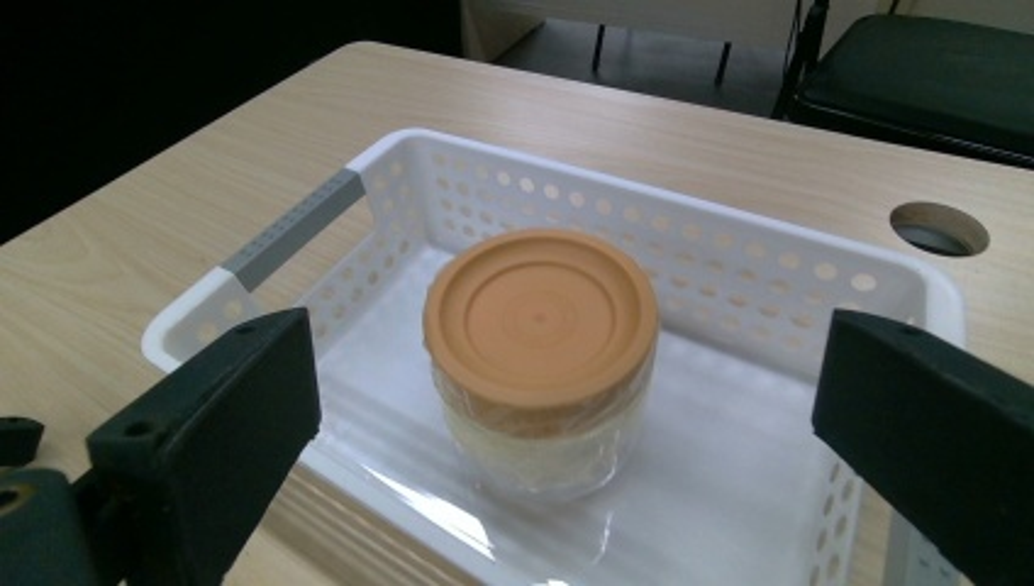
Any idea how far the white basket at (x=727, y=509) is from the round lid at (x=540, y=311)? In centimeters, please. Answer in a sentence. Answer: Taking depth into account, the white basket at (x=727, y=509) and the round lid at (x=540, y=311) are 11.6 centimeters apart.
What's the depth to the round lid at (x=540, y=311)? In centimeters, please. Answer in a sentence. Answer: The camera sees the round lid at (x=540, y=311) at a depth of 18.8 centimeters.
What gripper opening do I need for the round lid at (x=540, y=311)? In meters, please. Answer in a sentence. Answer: A grasp on the round lid at (x=540, y=311) requires a jaw opening of about 0.077 meters.
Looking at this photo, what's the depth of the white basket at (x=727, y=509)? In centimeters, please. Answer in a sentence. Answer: The camera is separated from the white basket at (x=727, y=509) by 21.5 centimeters.
